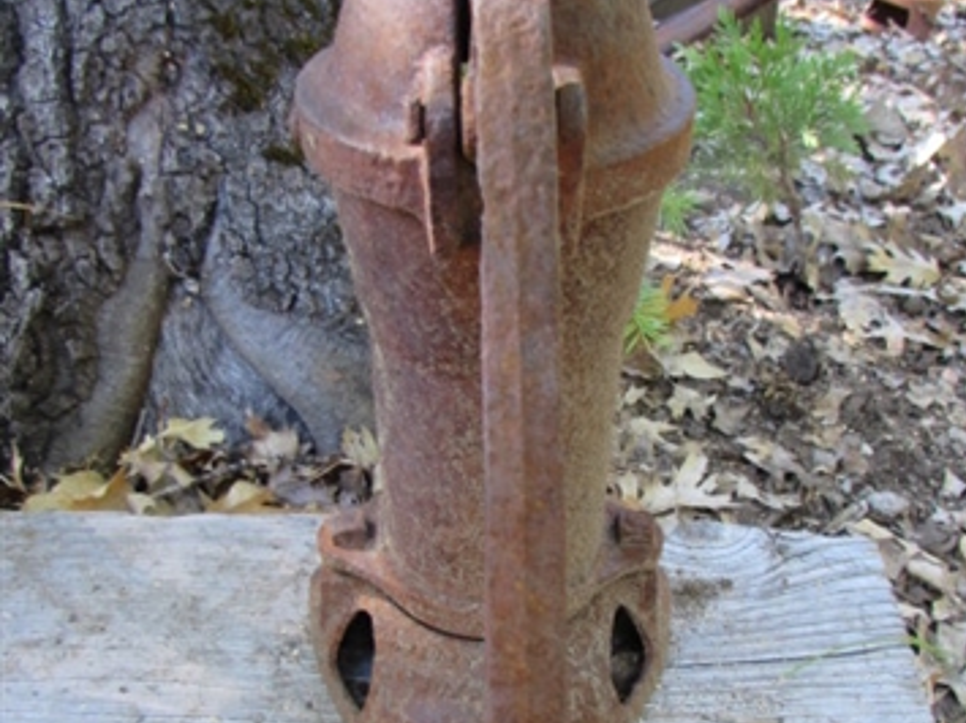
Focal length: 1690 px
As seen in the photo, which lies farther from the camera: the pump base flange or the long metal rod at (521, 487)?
The pump base flange, I'd say.
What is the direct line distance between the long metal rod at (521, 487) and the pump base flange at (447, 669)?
0.229 meters
